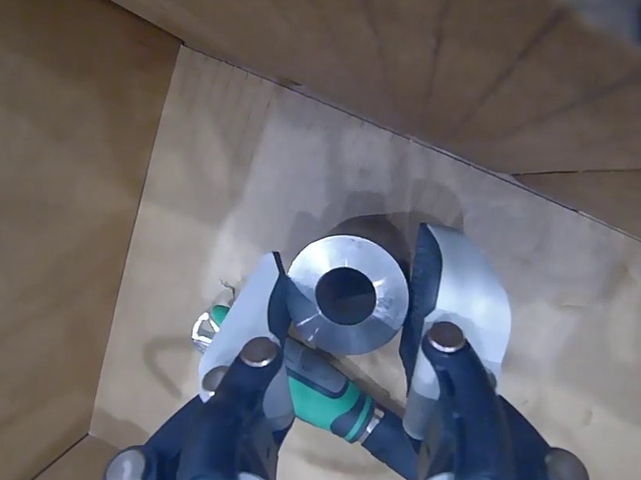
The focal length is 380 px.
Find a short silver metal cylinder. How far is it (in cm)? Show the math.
Pixel: (384, 293)
Endpoints: (287, 295), (409, 295)
Size in the image = 409 - 287 = 122 px
True size ~ 3.6 cm
Depth = focal length * true size / size in the image = 380 * 3.6 / 122 = 11.2 cm
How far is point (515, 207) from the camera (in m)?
0.15
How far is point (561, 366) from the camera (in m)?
0.16
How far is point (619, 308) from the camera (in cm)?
15.3
